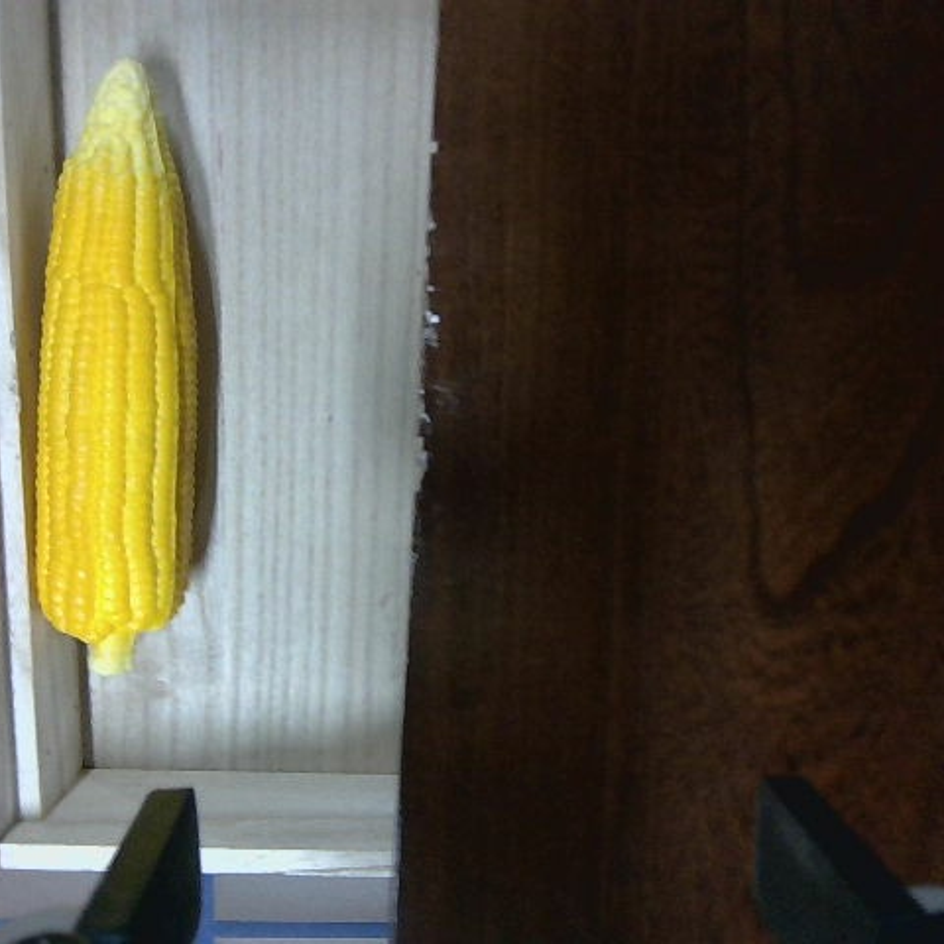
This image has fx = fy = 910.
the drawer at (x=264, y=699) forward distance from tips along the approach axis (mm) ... 161
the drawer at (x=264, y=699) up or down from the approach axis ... down
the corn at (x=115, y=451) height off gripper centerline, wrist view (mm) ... up: 53
